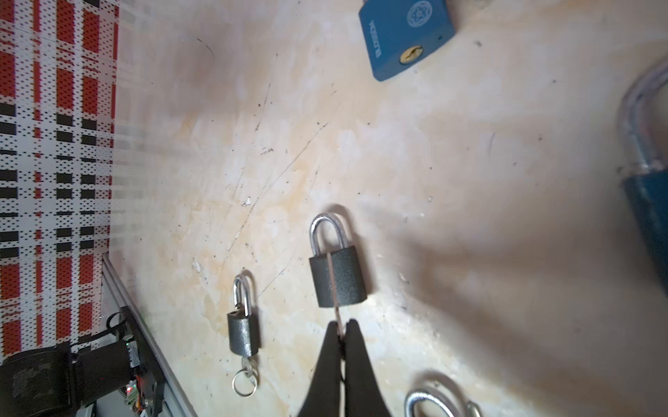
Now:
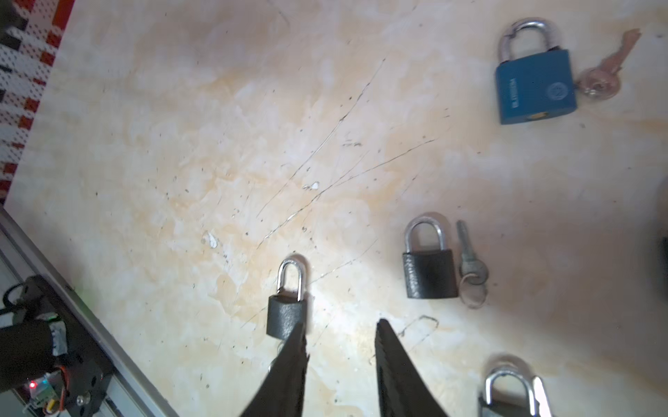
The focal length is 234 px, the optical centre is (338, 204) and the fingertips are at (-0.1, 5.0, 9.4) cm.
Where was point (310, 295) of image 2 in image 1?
[259, 309]
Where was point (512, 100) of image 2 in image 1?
[375, 49]
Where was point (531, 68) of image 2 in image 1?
[388, 0]
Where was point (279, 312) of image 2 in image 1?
[237, 329]
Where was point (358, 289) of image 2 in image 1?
[291, 300]
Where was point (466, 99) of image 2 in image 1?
[347, 65]
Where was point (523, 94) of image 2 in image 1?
[382, 36]
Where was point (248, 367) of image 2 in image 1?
[230, 379]
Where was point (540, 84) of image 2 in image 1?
[401, 13]
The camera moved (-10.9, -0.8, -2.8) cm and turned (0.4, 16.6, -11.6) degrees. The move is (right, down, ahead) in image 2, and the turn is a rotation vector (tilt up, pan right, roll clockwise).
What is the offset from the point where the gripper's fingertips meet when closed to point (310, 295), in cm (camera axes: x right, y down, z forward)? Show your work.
Match in image 1: (259, 309)
Lens distortion: small
With the camera's turn undone = (259, 309) rotated by (-0.4, -16.6, 11.6) degrees = (147, 301)
Parallax in x = 147 − 310 = -163 px
Pixels from centre = 147 − 338 = -191 px
Depth = (focal length × move right − pixels from centre × move ahead) ÷ parallax = (234 × (-10.9) − (-191) × (-2.8)) ÷ (-163) = (-2550.6 − 534.8) ÷ (-163) = -3085.4 ÷ (-163) = 18.9 cm
Right of the camera ≈ -2.3 cm
Down from the camera ≈ 7.0 cm
Offset = (right, down, depth) − fingertips = (-2.3, 7.0, 18.9) − (-0.1, 5.0, 9.4) = (-2.2, 2.0, 9.5) cm
Would closing now pinch that exact spot? no
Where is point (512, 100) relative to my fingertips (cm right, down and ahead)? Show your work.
Match in image 1: (375, 49)
Lens distortion: small
With the camera's turn undone = (375, 49) rotated by (-0.4, -16.6, 11.6) degrees = (337, 58)
Parallax in x = 337 − 512 = -175 px
Pixels from centre = 337 − 338 = -1 px
Depth = (focal length × move right − pixels from centre × move ahead) ÷ parallax = (234 × (-10.9) − (-1) × (-2.8)) ÷ (-175) = (-2550.6 − 2.8) ÷ (-175) = -2553.4 ÷ (-175) = 14.6 cm
Right of the camera ≈ 10.9 cm
Down from the camera ≈ -6.0 cm
Offset = (right, down, depth) − fingertips = (10.9, -6.0, 14.6) − (-0.1, 5.0, 9.4) = (11.0, -11.0, 5.2) cm
Would closing now pinch that exact spot? no
